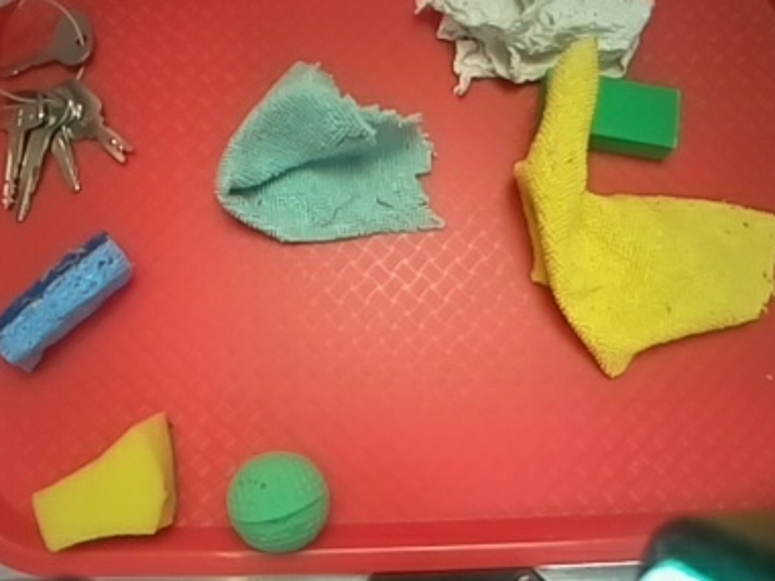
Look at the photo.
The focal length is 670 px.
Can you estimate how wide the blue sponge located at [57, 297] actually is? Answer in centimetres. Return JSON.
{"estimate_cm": 2.4}
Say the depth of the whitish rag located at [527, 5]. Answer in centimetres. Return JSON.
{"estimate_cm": 28.4}
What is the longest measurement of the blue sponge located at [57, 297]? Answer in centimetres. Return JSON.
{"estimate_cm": 6.8}
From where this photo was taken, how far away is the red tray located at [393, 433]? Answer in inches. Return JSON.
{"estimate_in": 11.4}
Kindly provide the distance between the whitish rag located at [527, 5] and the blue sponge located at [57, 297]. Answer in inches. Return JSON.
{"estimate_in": 9.3}
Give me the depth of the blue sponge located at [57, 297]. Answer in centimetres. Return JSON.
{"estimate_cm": 27.5}
